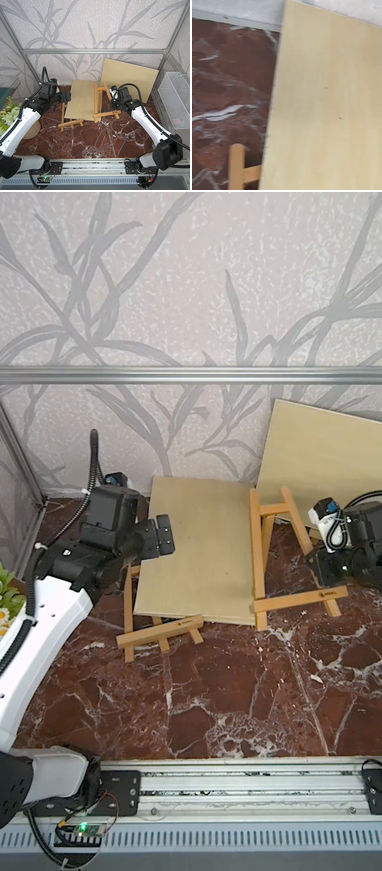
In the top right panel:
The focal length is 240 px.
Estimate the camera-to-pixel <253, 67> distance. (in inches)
18.7
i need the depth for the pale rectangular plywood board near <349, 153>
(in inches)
14.2
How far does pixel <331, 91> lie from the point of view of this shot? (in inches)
16.2
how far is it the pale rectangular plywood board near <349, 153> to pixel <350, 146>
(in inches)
0.5
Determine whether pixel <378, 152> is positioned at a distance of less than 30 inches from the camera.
yep
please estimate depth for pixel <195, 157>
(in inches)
15.3
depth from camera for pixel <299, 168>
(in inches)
13.3
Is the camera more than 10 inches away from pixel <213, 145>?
yep
